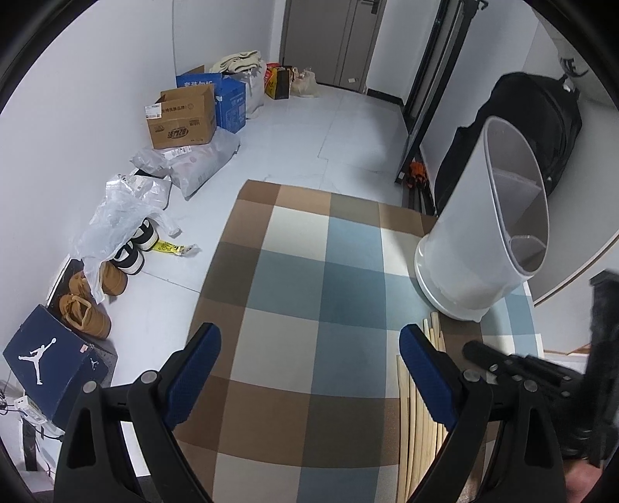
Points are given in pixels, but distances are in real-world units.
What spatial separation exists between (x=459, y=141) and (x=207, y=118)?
0.855 meters

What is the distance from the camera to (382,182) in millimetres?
1013

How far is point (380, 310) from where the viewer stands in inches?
8.39

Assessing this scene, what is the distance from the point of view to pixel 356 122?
135.8 cm

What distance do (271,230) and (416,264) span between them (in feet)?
0.510

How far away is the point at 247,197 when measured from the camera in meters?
0.265

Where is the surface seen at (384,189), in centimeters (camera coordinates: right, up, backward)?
(33.7, 33.5, -98.6)

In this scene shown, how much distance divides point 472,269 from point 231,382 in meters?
0.211

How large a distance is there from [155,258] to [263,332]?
0.664 m

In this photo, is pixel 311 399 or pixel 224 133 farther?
pixel 224 133

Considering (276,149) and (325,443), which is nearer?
(325,443)

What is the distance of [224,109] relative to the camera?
0.888 meters

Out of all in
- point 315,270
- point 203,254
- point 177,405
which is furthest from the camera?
point 203,254

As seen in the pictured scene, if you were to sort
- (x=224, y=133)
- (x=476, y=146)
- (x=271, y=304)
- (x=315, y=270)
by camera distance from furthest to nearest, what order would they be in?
1. (x=224, y=133)
2. (x=315, y=270)
3. (x=271, y=304)
4. (x=476, y=146)

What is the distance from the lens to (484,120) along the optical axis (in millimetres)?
331

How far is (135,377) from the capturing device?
1.534 feet

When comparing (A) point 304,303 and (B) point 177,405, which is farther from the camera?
(A) point 304,303

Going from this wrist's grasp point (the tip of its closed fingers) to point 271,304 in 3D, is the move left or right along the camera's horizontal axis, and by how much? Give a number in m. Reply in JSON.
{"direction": "left", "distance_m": 0.032}

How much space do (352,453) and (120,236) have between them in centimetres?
72.7

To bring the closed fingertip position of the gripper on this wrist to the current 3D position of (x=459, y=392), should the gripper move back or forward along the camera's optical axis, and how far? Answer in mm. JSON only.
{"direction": "back", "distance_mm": 71}

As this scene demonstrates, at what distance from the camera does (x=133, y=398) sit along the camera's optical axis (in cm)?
5.1

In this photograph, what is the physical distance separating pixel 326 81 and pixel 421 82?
910 mm

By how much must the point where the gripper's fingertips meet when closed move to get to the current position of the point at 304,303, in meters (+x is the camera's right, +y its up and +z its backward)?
(-0.003, 0.001, -0.076)

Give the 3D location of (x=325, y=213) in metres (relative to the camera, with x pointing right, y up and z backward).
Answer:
(0.019, 0.059, -0.269)

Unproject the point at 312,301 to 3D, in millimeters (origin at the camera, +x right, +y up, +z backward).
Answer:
(3, -32, -209)

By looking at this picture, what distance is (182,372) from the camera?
70 mm

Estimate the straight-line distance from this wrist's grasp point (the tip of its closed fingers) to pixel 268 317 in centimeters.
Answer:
7.3
